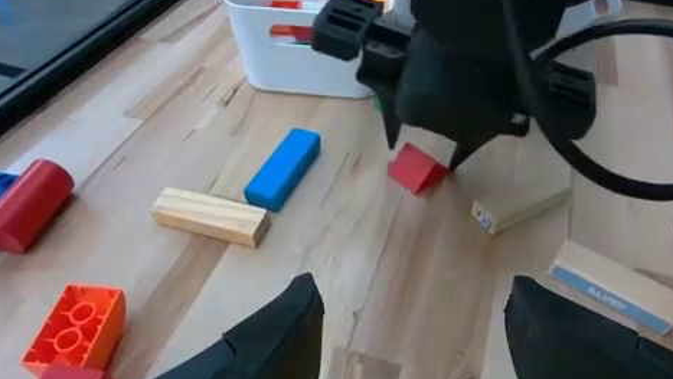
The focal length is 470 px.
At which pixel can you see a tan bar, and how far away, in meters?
(519,211), 0.315 meters

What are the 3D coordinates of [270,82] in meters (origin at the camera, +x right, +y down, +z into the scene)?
(-0.059, -0.095, 0.433)

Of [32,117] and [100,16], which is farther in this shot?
[100,16]

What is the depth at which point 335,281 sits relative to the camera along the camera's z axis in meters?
0.295

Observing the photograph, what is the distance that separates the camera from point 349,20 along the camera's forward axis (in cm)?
29.2

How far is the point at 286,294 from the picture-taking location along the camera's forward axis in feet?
0.306

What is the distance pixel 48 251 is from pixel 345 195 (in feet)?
0.665

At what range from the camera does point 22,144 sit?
1.294ft

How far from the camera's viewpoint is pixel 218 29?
0.525 m

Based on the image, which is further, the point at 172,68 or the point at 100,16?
the point at 100,16

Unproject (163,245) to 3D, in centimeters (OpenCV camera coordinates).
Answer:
(-11.5, 3.8, 31.9)

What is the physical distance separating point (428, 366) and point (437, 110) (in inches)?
5.54

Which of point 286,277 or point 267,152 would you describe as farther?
point 267,152

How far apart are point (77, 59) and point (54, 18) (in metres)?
2.501

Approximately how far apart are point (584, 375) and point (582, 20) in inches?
19.37

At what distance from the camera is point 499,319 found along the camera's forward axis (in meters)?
0.273

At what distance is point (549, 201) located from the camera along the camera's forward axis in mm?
329

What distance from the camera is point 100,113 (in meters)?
0.423
